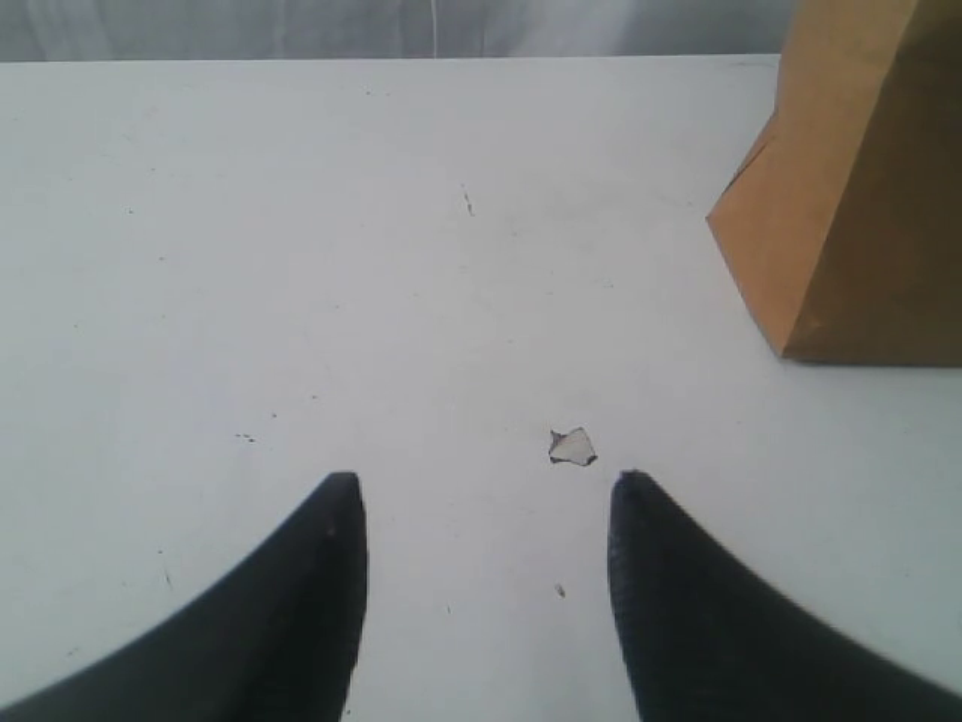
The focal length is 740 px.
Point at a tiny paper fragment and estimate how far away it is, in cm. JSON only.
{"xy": [573, 447], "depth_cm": 34.1}
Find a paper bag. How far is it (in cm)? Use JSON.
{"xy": [836, 221], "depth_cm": 35.3}
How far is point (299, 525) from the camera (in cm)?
9.8
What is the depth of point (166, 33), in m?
0.71
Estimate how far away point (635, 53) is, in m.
0.74
